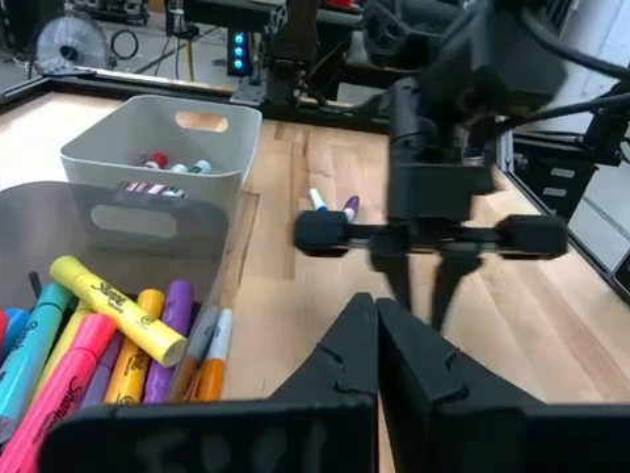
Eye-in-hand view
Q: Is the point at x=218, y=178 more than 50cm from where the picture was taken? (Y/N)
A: N
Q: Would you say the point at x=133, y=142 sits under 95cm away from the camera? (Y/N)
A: Y
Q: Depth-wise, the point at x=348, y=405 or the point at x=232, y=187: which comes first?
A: point at x=348, y=405
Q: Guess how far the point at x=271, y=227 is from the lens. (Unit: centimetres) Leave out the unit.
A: 46.5
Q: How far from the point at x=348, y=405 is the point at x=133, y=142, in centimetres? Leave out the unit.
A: 52.0
